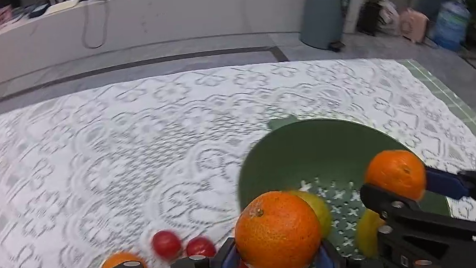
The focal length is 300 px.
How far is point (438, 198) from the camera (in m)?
0.27
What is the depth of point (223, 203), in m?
0.33
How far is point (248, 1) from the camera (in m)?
1.49
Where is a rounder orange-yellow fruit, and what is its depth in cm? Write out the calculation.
Pixel: (277, 233)
Endpoints: (248, 205), (308, 265)
Span in the image = sqrt((308 - 248)**2 + (265 - 205)**2) = 85 px
Real span ~ 3.9 cm
Distance from the camera = focal length * real span / span in the image = 300 * 3.9 / 85 = 13.8 cm
